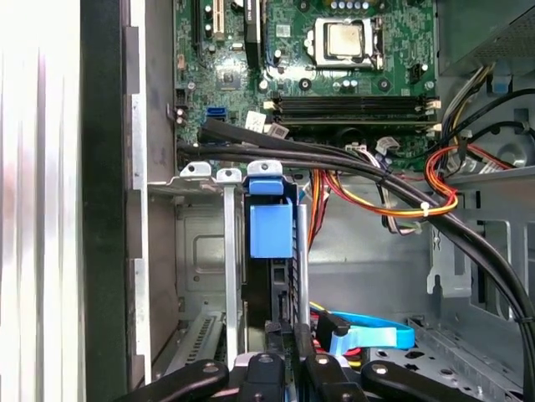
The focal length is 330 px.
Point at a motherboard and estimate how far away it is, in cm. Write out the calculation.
Position in the image: (338, 73)
Edge pixels: (175, 78), (435, 78)
Size in pixels = 435 − 175 = 260 px
True size ≈ 24.3 cm
Depth = focal length × true size ÷ size in pixels = 330 × 24.3 ÷ 260 = 30.8 cm
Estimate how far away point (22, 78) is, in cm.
31.7
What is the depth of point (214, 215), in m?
0.32
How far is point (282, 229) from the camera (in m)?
0.16
